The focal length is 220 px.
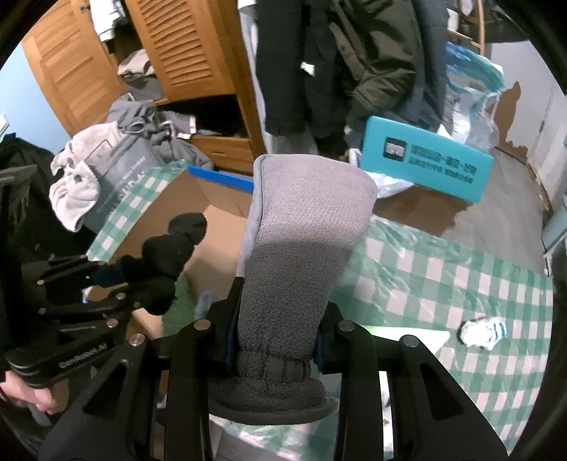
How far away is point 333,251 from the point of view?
102 millimetres

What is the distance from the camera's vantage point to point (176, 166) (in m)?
0.67

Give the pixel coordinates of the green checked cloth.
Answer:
(461,284)

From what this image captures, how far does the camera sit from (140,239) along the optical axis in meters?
0.33

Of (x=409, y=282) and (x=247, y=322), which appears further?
(x=409, y=282)

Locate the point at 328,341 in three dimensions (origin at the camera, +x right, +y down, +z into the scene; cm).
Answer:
(2.1, 4.3, 7.4)

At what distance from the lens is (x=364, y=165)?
18.59 inches

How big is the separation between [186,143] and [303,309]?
1.05 metres

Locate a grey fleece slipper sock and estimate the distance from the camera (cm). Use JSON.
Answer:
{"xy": [301, 241], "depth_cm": 10.3}

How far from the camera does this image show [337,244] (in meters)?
0.10

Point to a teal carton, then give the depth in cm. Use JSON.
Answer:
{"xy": [425, 167], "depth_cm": 39.9}

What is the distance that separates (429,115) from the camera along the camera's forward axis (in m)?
0.35

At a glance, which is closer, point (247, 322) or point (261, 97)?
point (247, 322)

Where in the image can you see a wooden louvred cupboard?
(184, 46)

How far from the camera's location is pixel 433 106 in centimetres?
33.0

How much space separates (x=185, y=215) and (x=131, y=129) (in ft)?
1.86

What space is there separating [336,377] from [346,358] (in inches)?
9.26

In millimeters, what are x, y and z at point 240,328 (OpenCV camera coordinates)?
(-14, 41, 84)

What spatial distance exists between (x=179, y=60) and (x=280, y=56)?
440 mm

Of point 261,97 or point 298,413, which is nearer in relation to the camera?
point 298,413

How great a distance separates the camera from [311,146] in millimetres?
810
